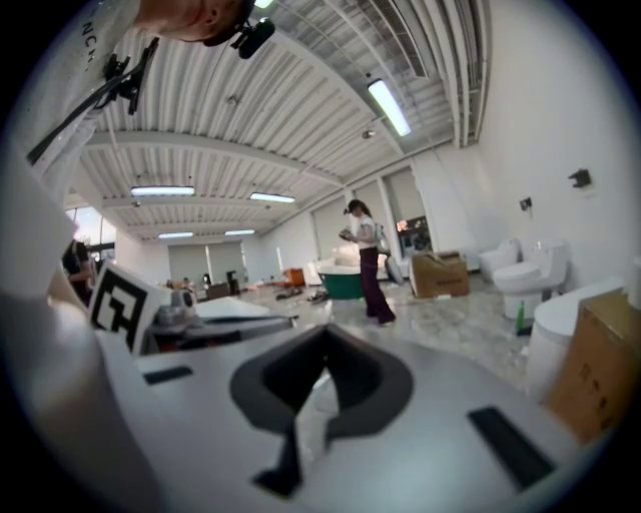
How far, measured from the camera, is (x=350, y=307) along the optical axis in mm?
2414

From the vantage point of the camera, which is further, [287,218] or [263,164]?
[287,218]

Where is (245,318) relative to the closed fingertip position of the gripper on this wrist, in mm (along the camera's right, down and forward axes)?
(-89, 28, 56)

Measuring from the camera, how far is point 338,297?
291.7 centimetres

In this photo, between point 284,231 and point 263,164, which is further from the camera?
point 284,231

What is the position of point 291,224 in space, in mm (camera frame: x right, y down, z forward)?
(-1258, -1037, 5672)

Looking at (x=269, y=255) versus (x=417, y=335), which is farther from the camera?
(x=269, y=255)

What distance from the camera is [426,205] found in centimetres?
276.2

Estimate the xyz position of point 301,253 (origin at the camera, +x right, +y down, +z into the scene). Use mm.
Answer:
(-832, 78, 5478)

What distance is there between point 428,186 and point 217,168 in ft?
13.927

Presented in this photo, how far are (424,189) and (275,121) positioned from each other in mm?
3037

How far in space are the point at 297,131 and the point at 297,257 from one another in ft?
14.000

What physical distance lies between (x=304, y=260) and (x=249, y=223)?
105.06 inches

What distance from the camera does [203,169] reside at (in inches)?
86.42

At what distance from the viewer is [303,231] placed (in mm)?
5255

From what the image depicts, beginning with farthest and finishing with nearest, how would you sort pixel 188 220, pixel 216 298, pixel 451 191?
1. pixel 188 220
2. pixel 216 298
3. pixel 451 191

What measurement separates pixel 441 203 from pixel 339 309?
288.2 centimetres

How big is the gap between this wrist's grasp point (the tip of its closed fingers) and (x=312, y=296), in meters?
3.320

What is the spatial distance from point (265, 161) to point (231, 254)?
16.151 ft

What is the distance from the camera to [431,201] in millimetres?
2685

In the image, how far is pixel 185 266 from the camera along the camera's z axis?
16.054ft

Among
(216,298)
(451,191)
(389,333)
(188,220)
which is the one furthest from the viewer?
(188,220)

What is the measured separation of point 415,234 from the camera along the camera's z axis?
3160 millimetres

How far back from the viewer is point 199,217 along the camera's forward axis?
415.0 centimetres

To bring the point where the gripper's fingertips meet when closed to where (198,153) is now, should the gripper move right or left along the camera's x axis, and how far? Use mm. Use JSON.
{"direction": "left", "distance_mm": 2067}

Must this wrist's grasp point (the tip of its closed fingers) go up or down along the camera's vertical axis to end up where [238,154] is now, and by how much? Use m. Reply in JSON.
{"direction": "up", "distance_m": 1.571}

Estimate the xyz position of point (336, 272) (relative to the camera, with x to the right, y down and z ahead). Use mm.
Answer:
(227, 403, 2983)
